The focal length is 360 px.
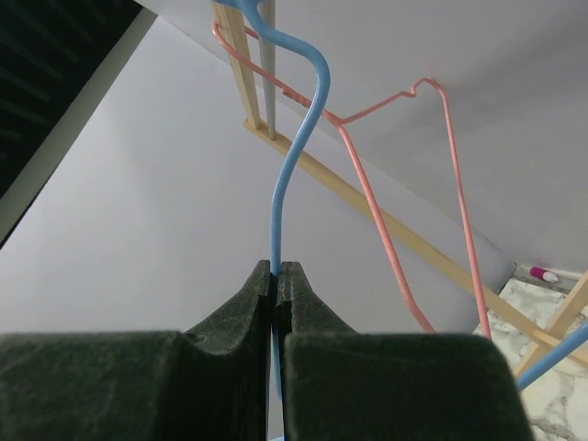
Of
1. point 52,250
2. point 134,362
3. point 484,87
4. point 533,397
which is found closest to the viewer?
point 134,362

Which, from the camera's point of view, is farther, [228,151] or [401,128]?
[228,151]

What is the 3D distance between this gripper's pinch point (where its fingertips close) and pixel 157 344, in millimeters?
116

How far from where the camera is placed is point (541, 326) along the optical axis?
61.9cm

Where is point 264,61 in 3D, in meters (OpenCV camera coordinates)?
(-0.020, -0.104, 0.232)

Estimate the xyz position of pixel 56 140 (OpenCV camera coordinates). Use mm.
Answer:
(-1562, -536, 2334)

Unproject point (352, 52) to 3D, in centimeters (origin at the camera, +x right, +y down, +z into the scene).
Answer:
(7.2, -21.4, 45.5)

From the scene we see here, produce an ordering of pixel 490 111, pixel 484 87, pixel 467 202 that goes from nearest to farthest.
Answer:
pixel 484 87 < pixel 490 111 < pixel 467 202

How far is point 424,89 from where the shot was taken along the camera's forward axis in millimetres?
428

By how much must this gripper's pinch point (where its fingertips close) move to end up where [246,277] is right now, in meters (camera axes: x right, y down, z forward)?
(-0.096, 0.097, 0.612)

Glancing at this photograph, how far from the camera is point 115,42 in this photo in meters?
2.462

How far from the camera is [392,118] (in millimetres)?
542

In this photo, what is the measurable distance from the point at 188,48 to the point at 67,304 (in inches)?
23.35

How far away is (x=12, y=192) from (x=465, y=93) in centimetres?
277.7

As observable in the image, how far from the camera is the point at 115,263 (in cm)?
74.7

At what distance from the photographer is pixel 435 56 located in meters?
0.363

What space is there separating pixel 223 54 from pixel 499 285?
2.518 ft

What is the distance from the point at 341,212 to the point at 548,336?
41.8cm

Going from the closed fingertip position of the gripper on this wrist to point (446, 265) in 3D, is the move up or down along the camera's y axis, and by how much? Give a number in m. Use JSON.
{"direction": "down", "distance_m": 0.048}

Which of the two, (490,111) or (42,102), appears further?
(42,102)

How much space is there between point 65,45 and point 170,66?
1992mm

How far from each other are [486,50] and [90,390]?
37.5 centimetres

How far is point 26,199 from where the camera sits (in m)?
2.305

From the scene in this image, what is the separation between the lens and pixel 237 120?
0.762 meters

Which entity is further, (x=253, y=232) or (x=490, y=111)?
(x=253, y=232)

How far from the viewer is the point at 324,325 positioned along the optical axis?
82 mm

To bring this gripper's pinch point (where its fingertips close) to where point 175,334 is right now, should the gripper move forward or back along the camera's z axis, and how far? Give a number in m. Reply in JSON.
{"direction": "back", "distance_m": 0.115}
